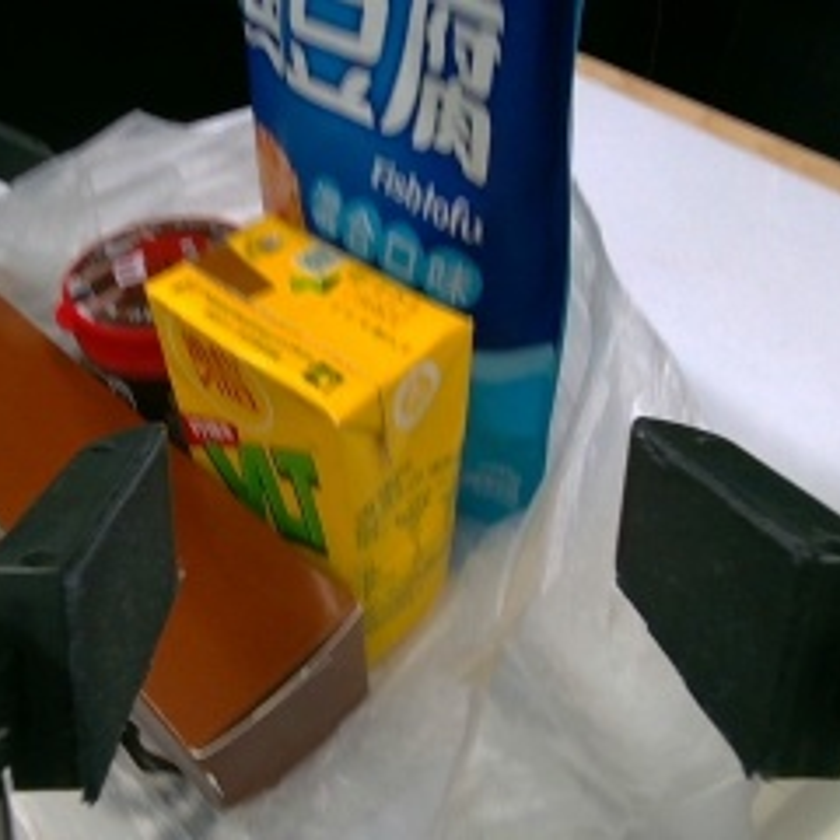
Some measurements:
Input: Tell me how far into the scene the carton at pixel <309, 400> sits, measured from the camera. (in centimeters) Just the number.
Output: 14.4
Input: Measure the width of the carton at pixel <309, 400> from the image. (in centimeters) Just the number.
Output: 9.0
